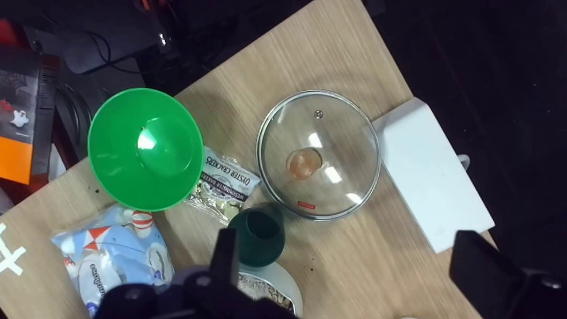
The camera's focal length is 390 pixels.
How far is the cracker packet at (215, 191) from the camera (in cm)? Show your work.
True size ≈ 8.7 cm
Opposite edges: (204, 211), (234, 159)
Apparent size = √((234 - 204)² + (211 - 159)²) = 60 px
Distance from the camera = focal length × true size / apparent size = 390 × 8.7 / 60 = 56.5 cm
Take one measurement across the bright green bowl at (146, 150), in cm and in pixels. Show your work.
True size ≈ 15.8 cm
Opposite edges: (117, 93), (173, 205)
Apparent size = √((173 - 117)² + (205 - 93)²) = 125 px
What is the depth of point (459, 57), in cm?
120.2
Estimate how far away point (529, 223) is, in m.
1.272
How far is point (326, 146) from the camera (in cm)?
54.5
